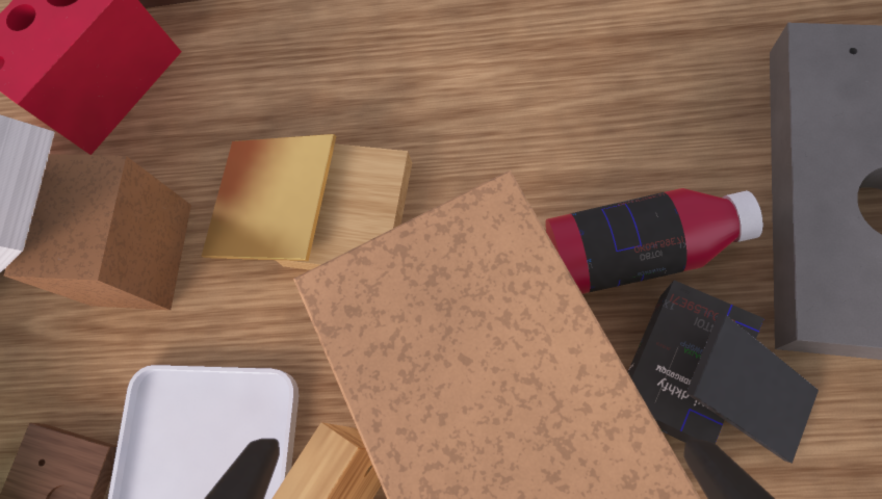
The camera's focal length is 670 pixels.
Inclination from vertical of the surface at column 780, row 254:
0°
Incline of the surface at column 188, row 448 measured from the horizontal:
0°
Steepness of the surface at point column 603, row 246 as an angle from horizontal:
14°
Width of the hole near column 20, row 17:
0.9 inches
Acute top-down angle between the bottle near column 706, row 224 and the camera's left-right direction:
11°
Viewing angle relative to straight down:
18°
